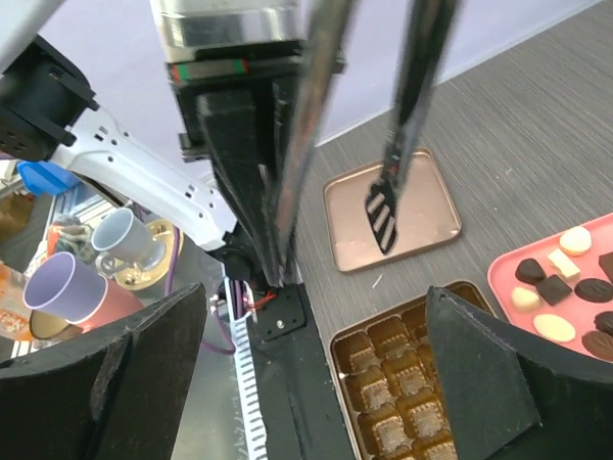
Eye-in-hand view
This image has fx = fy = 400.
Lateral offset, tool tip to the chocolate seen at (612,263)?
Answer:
right 12.6 inches
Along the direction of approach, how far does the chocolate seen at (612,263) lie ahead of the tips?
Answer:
about 7.1 inches
